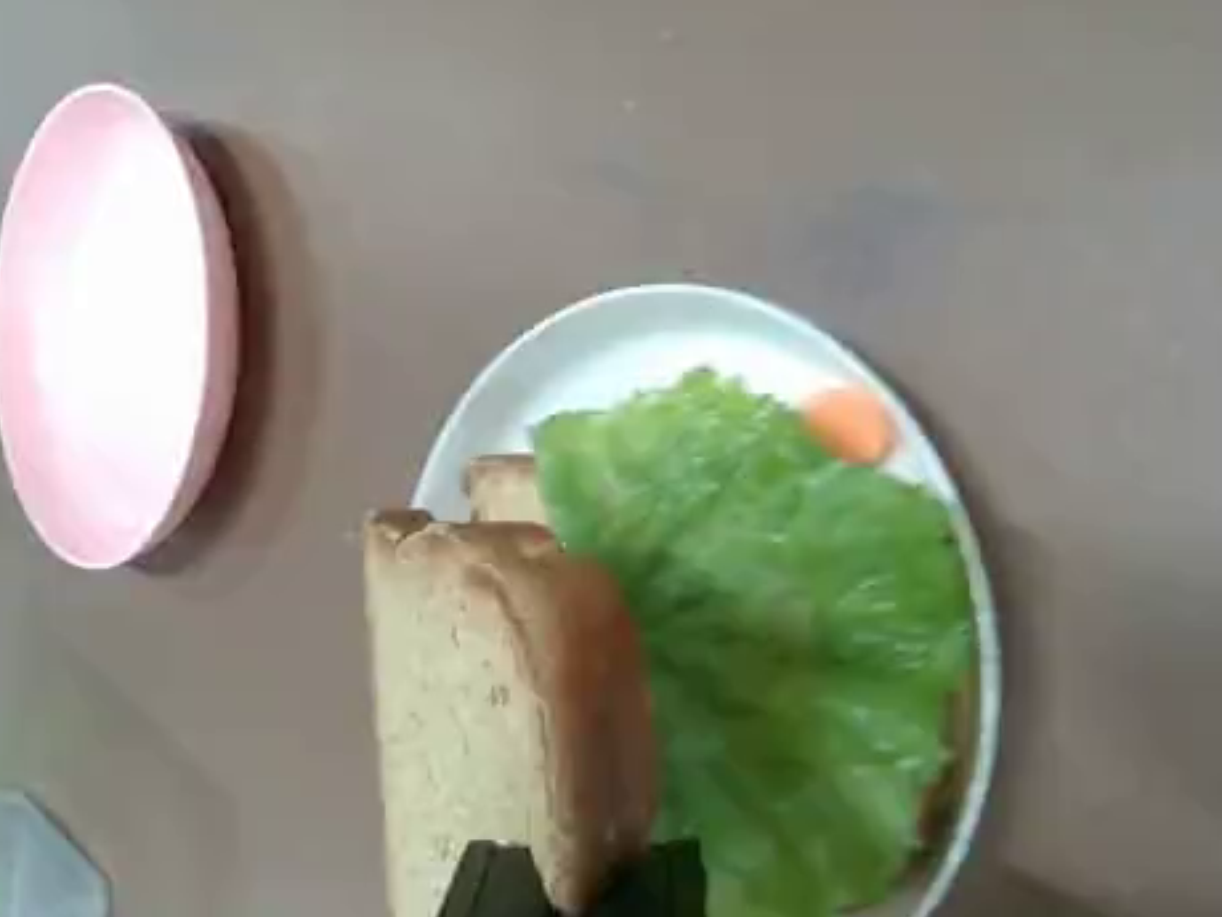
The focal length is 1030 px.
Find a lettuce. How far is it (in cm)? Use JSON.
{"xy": [787, 628], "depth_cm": 20.7}
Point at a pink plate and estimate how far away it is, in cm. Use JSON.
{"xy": [102, 325], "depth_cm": 46.3}
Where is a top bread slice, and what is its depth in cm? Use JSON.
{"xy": [492, 753], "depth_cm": 14.7}
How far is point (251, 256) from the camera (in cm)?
39.7
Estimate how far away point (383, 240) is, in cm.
34.6
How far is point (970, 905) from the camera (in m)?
0.230
